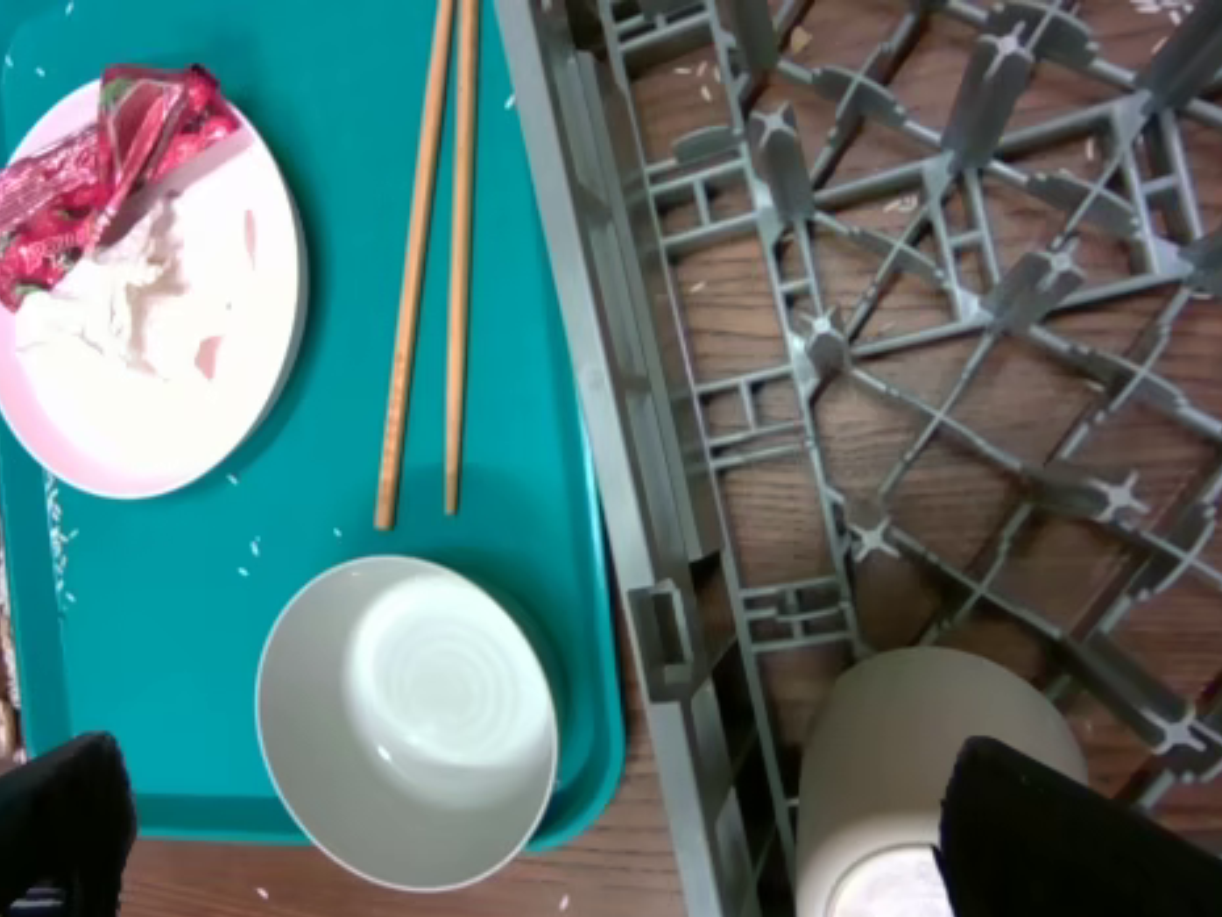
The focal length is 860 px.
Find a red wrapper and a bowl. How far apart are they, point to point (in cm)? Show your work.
Red wrapper: at (53, 198), depth ≈ 36.4 cm
Bowl: at (403, 700), depth ≈ 34.5 cm
Offset in the image plane ≈ 26.1 cm
Depth offset = 36.4 − 34.5 = 1.9 cm
Straight-line distance = √(offset in the image plane² + depth offset²) = √(26.1² + 1.9²) = 26.2 cm
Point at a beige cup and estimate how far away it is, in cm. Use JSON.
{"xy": [923, 697], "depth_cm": 21.4}
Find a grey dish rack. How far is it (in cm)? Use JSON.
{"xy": [1034, 277], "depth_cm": 20.0}
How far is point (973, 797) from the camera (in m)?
0.089
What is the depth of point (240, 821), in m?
0.373
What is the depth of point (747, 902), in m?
0.225
